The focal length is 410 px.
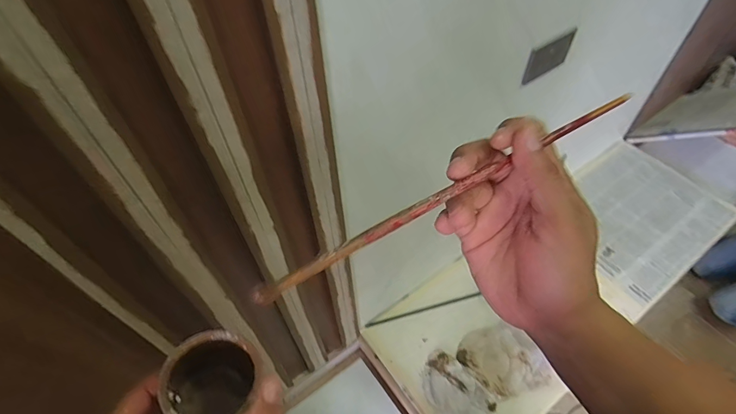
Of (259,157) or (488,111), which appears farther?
(488,111)

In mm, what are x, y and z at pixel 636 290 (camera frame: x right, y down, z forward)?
(759, 235, 1154)

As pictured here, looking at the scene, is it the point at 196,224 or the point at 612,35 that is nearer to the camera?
the point at 196,224

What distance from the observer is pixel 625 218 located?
1.320m

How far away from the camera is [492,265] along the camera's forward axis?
0.284 metres

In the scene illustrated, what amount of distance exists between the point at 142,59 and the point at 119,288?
0.887 feet

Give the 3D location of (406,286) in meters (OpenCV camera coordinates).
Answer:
(0.106, 0.216, 1.119)

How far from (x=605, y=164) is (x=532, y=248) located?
1.336 m

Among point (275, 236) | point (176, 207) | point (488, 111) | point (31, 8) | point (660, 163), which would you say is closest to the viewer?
point (31, 8)

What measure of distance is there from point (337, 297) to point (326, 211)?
0.281 m

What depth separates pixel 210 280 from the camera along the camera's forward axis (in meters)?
0.553

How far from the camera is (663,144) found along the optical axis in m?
1.377

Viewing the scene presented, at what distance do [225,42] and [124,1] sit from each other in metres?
0.090

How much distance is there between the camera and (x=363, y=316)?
1.105 m

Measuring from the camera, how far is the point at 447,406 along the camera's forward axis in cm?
96.3

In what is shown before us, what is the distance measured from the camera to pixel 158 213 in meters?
0.428

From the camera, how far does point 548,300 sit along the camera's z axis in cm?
25.2

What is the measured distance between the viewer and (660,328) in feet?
5.045

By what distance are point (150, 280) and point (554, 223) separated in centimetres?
44.9

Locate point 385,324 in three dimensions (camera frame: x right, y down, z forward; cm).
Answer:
(4.7, 31.3, 109.4)

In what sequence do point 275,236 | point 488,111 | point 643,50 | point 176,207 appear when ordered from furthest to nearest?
point 643,50 > point 488,111 > point 275,236 > point 176,207

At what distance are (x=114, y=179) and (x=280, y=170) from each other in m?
0.178

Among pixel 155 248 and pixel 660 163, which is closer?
pixel 155 248
